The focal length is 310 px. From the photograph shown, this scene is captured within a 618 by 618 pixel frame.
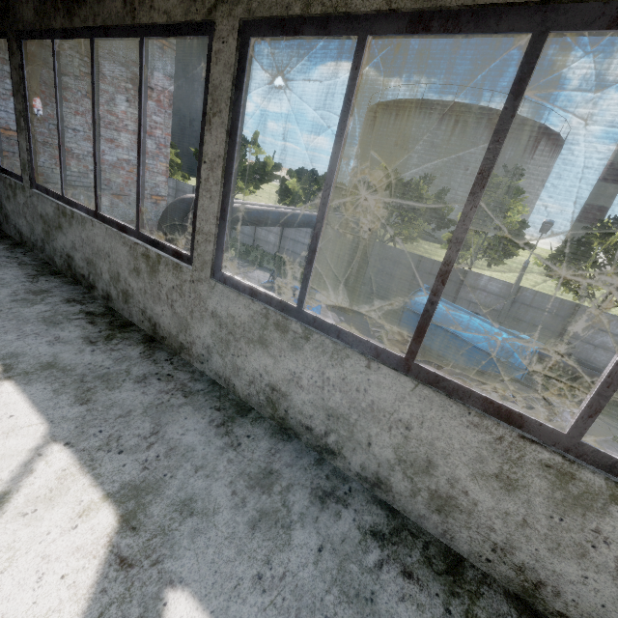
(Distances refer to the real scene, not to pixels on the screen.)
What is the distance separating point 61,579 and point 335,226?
12693mm

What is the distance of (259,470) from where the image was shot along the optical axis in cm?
182

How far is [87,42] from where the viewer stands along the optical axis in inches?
242

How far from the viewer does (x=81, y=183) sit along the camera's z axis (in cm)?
694

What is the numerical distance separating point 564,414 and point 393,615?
15781 mm

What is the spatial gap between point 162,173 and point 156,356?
24.7 ft

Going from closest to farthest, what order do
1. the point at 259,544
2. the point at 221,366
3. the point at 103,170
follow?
the point at 259,544 → the point at 221,366 → the point at 103,170

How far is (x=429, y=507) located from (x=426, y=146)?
8770cm

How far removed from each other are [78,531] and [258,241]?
2760 centimetres

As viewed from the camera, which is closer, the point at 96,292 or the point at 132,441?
the point at 132,441

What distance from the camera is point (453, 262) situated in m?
1.40

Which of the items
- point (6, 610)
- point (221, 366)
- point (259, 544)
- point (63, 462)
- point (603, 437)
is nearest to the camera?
point (6, 610)

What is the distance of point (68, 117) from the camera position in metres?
6.32

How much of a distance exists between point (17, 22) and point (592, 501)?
5746mm

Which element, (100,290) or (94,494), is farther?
(100,290)

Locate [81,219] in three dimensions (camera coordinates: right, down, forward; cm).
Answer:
(-232, -91, 316)

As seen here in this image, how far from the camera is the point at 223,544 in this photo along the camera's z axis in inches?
56.1

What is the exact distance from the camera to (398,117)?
77.8 m

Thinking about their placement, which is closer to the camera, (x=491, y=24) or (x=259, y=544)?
(x=491, y=24)

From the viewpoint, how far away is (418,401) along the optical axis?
1.59 metres

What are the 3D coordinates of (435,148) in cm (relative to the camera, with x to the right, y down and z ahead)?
(3020, -3824, 7350)

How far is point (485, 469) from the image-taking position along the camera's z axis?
148 centimetres

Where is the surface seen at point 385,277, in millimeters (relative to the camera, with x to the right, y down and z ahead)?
(5485, -2242, 22078)
